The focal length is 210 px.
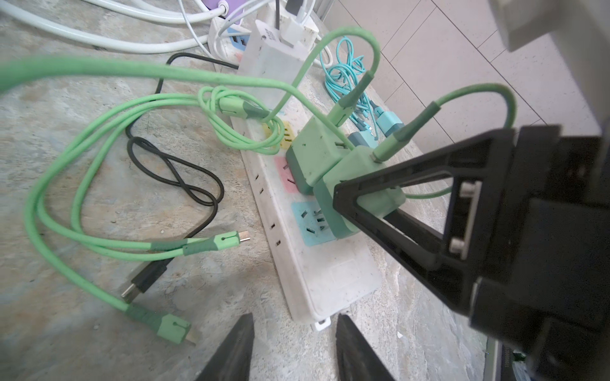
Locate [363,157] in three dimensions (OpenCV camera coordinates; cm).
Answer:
(4.1, -2.6, 12.8)

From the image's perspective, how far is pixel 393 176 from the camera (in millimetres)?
107

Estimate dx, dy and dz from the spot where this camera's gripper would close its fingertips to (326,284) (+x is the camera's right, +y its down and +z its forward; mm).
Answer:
(22, -1, 45)

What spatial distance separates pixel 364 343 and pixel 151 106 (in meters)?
0.203

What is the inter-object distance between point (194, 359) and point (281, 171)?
0.122 meters

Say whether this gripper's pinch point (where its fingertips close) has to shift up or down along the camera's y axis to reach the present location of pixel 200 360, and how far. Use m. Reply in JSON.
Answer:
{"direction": "down", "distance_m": 0.031}

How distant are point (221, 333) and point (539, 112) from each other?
613 millimetres

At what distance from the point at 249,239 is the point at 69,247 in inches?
3.89

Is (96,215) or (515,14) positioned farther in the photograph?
(96,215)

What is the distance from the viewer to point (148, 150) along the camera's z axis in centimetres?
15.6

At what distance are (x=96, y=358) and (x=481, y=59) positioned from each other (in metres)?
0.667

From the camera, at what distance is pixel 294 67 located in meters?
0.166

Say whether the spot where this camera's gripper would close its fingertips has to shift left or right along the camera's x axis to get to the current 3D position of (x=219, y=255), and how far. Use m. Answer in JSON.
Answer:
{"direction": "left", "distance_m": 0.052}

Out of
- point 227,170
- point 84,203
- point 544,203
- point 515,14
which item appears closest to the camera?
point 544,203

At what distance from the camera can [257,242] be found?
16.8 centimetres

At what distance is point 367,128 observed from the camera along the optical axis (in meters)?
0.367

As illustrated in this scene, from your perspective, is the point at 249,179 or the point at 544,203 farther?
the point at 249,179

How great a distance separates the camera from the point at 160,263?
0.122 m

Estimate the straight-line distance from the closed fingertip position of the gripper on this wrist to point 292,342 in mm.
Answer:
66

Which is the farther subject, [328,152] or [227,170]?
[227,170]

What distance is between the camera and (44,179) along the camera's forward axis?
118mm

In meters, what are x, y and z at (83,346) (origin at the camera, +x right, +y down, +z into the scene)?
(-0.098, 0.062, 0.098)

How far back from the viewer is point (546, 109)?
39.1 centimetres

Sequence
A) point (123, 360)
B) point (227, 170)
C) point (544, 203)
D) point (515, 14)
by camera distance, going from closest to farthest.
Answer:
point (544, 203) < point (515, 14) < point (123, 360) < point (227, 170)

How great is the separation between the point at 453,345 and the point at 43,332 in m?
0.330

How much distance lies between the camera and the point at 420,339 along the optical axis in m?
0.209

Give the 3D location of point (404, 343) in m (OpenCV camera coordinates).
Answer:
(0.102, 0.122, 0.198)
